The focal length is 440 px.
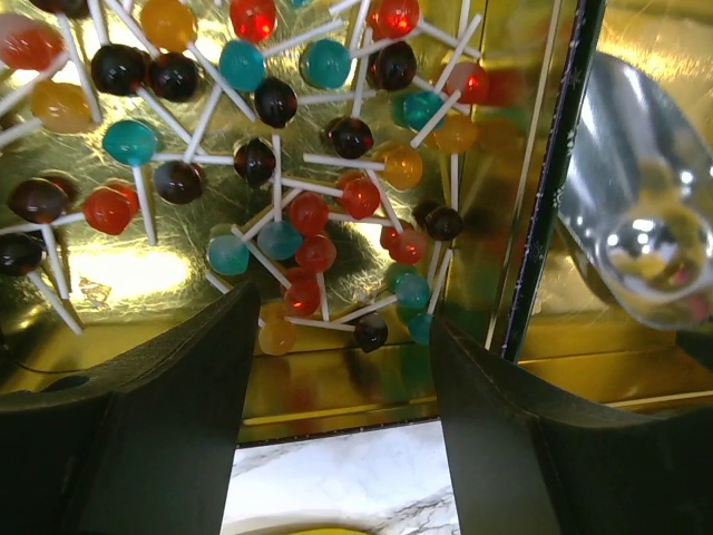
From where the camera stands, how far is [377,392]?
0.547 ft

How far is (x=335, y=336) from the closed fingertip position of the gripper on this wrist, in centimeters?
4.2

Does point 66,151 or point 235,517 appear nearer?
point 66,151

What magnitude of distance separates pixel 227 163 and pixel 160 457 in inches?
3.98

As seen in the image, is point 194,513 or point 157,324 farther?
point 157,324

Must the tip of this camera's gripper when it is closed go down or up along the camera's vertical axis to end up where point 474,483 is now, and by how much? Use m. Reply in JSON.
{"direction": "down", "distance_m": 0.027}

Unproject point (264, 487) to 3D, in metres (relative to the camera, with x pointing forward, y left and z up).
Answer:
(0.216, 0.047, -0.107)

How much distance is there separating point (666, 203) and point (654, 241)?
1.5 cm

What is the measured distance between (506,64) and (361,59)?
4.8 cm

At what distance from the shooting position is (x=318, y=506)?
23.0 centimetres

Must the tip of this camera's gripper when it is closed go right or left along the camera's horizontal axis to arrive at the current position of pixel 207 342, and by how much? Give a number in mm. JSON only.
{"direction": "left", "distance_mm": 31}

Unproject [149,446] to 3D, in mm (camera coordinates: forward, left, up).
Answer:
(74, 36, -30)

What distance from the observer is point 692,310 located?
0.542ft

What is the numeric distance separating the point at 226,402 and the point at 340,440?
114 millimetres

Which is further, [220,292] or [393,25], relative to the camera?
[220,292]

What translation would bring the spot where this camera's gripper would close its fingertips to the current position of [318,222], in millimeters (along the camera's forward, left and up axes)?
(8, 9, 37)

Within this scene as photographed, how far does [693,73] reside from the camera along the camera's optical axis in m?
0.19

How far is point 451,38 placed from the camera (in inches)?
5.89

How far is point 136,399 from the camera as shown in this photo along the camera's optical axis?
0.07 meters

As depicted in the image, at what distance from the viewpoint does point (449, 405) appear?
0.12 meters

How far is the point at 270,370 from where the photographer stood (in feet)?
0.58

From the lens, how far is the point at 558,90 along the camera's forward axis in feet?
0.39

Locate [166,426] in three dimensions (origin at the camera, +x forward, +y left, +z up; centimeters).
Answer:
(8.1, 3.6, -2.9)

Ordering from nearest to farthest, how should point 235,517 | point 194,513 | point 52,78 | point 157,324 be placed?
point 194,513
point 52,78
point 157,324
point 235,517

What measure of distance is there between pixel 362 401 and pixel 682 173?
147 mm

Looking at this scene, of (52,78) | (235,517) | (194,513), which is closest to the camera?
(194,513)

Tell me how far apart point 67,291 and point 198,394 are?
0.09m
